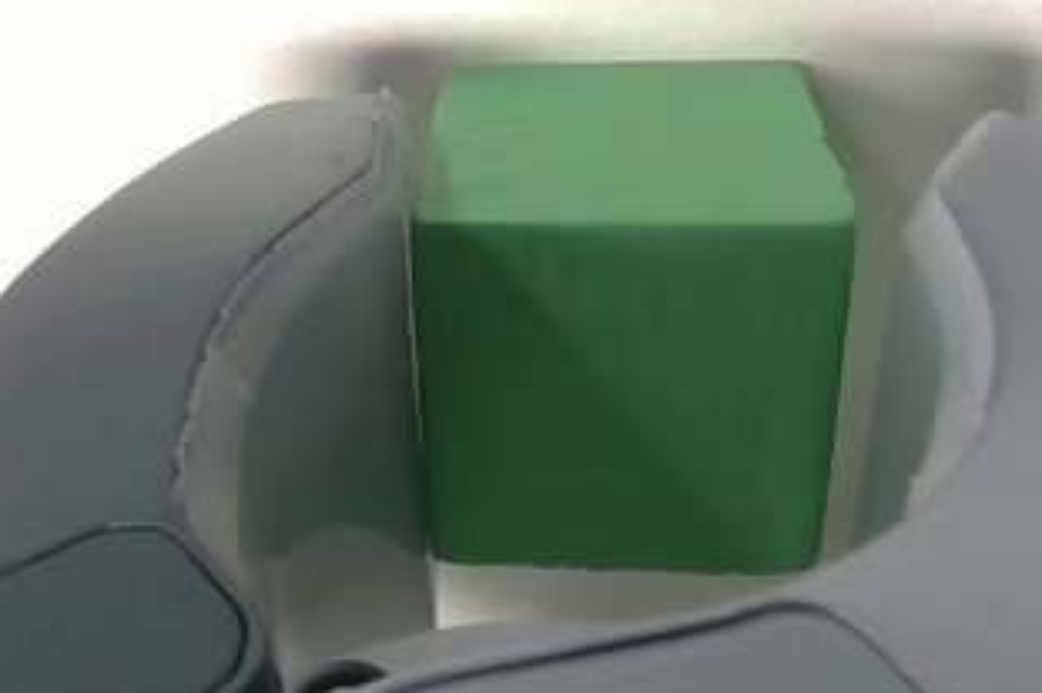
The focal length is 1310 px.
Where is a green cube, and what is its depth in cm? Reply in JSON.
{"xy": [634, 229], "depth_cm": 11.3}
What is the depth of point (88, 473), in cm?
8.0
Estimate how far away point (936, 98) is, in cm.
14.5
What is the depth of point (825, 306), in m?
0.114
